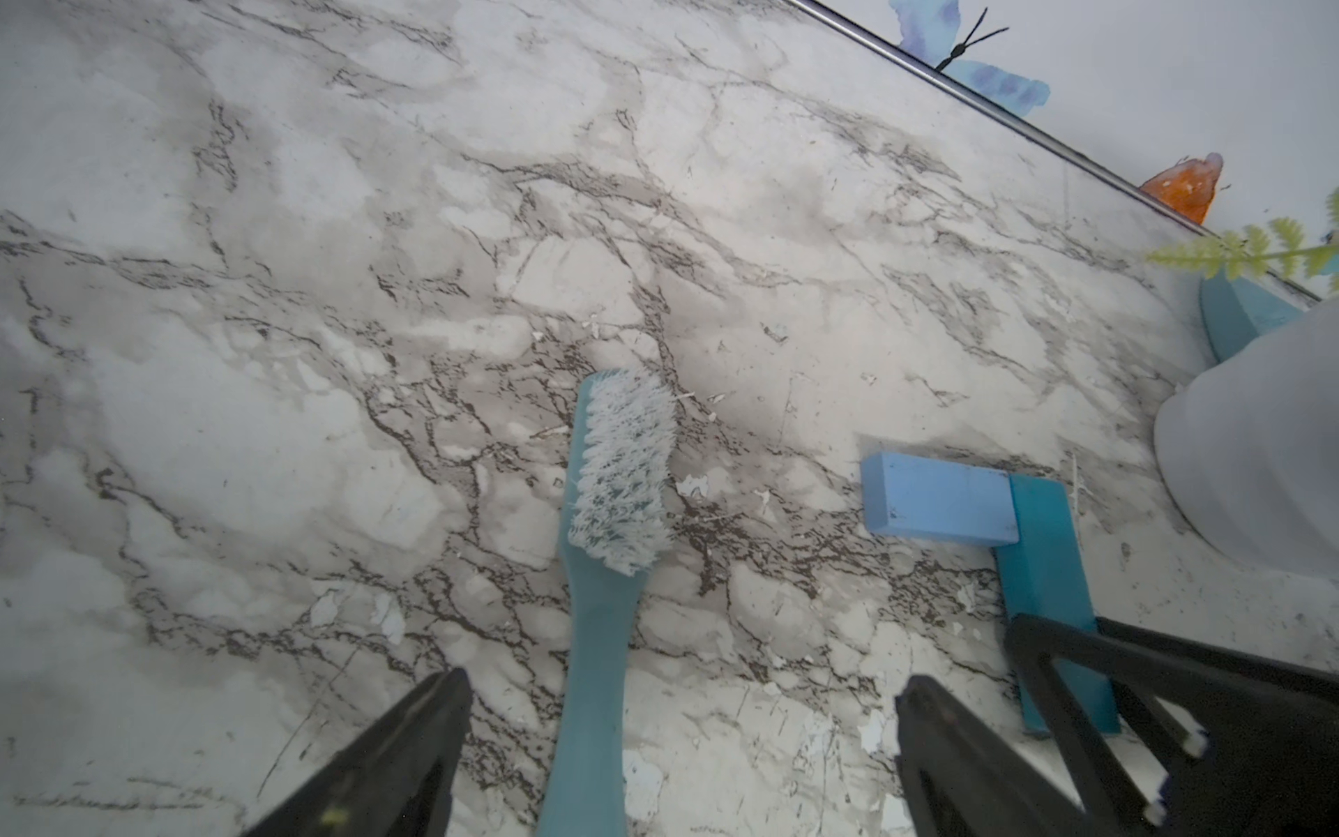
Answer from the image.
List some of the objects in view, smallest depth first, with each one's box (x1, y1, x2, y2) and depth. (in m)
1. blue cleaning brush: [536, 370, 675, 837], 0.155 m
2. light blue rectangular block: [861, 453, 1019, 546], 0.186 m
3. orange translucent object: [1140, 153, 1224, 223], 0.351 m

